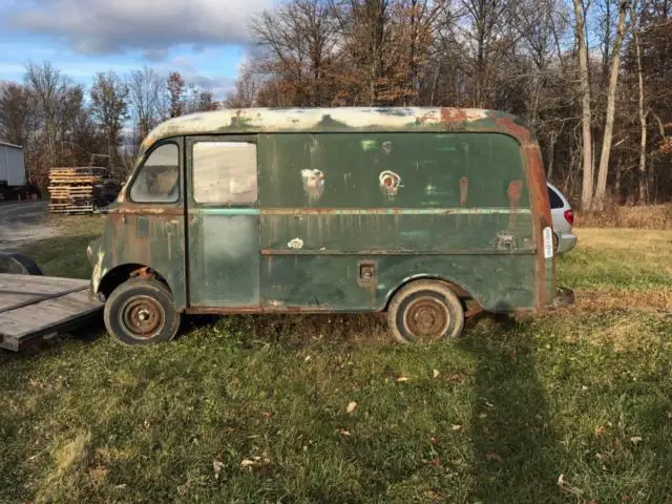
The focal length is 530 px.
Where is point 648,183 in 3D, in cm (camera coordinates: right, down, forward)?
(1910, -421, 3247)

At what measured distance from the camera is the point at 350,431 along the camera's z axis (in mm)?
3713

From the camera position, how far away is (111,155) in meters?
51.8

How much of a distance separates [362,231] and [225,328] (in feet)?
6.69

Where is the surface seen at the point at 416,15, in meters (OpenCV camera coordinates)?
(4.24, -12.51, 28.05)

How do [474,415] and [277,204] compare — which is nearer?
[474,415]

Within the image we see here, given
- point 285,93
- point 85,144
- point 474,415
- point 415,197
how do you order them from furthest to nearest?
point 85,144 → point 285,93 → point 415,197 → point 474,415

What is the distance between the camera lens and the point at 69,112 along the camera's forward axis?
179 feet

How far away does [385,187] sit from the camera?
5.23 m

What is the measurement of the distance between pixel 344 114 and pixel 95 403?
339cm

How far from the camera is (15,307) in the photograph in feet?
19.4

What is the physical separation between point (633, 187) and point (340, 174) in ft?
116

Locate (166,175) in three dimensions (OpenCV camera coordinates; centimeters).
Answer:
(-172, -77, 538)

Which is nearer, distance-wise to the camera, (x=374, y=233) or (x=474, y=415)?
(x=474, y=415)

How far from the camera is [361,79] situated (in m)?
29.0

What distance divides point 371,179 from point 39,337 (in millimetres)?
3649

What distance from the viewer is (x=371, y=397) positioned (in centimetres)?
419

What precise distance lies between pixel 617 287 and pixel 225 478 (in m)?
6.83

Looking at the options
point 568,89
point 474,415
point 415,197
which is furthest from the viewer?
point 568,89

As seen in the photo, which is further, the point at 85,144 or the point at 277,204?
the point at 85,144

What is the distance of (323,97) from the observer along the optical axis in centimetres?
3444

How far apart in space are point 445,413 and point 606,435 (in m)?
1.07

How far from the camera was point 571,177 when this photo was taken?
32.9m
